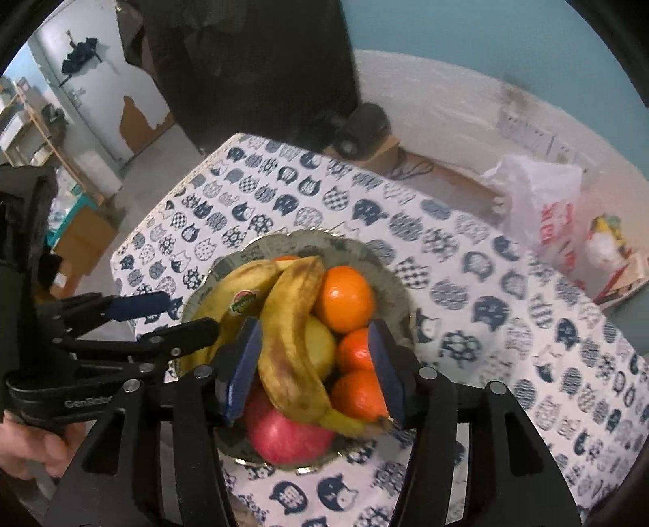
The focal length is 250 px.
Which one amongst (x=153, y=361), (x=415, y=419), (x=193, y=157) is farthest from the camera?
(x=193, y=157)

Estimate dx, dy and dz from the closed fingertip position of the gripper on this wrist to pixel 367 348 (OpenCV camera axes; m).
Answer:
(0.042, 0.033, 0.062)

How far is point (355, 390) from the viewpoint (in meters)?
0.154

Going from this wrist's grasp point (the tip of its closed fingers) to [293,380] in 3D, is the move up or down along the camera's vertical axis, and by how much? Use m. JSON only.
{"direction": "down", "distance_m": 0.034}

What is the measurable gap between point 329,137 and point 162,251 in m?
0.666

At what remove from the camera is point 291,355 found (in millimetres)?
150

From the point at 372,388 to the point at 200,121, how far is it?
0.778 m

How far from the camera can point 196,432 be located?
49 mm

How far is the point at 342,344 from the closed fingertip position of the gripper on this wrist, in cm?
8.8

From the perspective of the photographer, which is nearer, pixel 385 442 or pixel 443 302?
pixel 385 442

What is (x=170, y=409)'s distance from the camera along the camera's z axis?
0.062 meters

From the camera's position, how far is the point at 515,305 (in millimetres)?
192

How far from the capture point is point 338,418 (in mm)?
124

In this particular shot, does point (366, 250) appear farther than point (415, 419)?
Yes

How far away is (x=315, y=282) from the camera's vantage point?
0.206m

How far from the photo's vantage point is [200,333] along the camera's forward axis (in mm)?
136

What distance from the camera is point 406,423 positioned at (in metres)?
0.063

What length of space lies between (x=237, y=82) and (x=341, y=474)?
0.740 m

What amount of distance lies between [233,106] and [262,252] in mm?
473

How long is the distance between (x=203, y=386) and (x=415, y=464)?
67 millimetres

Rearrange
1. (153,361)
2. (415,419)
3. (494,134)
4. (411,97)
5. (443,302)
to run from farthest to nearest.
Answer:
(411,97) > (494,134) > (443,302) > (153,361) > (415,419)

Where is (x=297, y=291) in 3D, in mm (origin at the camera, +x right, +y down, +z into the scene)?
(-12, 22, 189)

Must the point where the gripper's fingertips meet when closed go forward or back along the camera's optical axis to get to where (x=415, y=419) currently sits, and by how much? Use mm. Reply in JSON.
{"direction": "back", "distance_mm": 67}

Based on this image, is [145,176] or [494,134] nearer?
[494,134]

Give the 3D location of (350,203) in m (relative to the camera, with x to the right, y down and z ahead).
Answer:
(0.049, -0.080, 0.329)

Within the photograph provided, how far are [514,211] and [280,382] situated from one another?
0.681 metres

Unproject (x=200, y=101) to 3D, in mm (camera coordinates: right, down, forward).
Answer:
(-305, -435, 524)
